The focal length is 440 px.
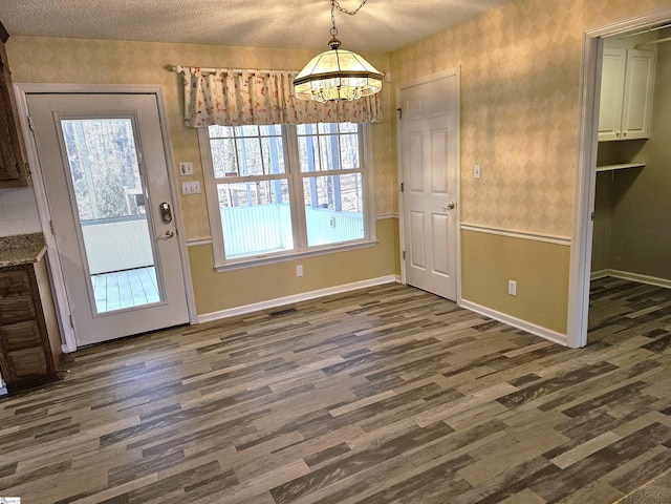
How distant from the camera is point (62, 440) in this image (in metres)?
2.44

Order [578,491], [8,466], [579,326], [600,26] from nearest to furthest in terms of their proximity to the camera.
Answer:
[578,491] < [8,466] < [600,26] < [579,326]

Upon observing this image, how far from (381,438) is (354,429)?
159 mm

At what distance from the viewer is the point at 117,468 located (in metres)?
2.18

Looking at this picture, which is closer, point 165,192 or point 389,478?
point 389,478

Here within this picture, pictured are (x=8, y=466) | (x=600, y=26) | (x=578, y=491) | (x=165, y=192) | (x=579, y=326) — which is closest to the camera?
(x=578, y=491)

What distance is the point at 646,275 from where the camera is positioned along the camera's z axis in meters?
4.50

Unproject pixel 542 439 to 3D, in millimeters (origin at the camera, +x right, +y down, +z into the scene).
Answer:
(1030, 931, 2186)

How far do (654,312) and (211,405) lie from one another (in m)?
3.64

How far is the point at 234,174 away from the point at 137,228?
95cm

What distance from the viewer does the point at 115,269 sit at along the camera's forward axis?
373 cm

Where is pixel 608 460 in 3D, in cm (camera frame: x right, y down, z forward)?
(125, 96, 202)

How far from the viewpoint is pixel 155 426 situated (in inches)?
98.8

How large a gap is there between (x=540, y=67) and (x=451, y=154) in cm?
105

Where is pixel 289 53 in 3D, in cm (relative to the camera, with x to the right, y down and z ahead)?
(-42, -184, 407)

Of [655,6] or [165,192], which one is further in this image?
[165,192]

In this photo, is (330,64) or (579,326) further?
(579,326)

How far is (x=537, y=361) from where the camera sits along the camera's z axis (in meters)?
2.98

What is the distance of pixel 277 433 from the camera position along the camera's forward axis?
2.38 m

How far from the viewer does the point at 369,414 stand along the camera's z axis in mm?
2494

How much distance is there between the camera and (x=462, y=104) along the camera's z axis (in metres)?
3.75

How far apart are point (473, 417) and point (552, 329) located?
1.29 metres

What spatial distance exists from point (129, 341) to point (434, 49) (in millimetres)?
3714
